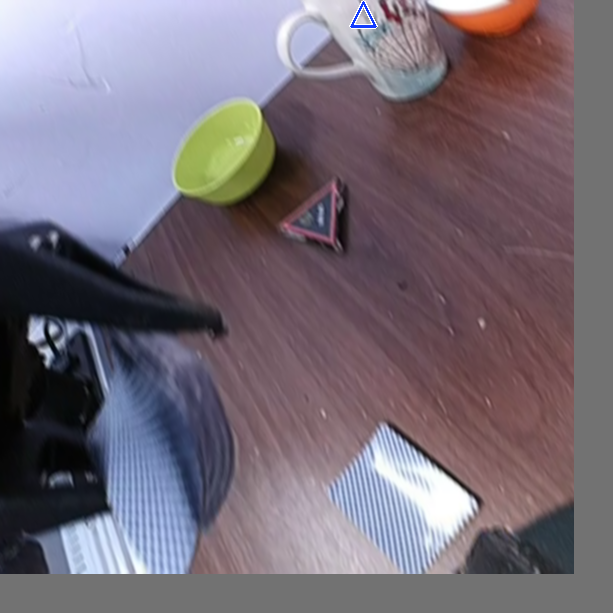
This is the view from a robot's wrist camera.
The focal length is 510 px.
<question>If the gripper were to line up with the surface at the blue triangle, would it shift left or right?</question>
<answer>Right.</answer>
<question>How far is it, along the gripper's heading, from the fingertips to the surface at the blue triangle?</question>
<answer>333 mm.</answer>
